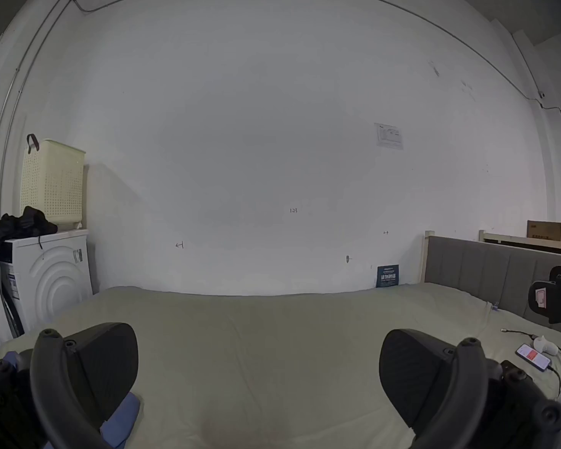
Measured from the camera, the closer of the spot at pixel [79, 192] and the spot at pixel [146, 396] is the spot at pixel [146, 396].
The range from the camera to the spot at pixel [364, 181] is 125 cm.
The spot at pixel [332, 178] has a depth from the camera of 123 cm.
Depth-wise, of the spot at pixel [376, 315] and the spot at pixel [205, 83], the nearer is the spot at pixel [376, 315].
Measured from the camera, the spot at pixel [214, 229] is 115 cm away.
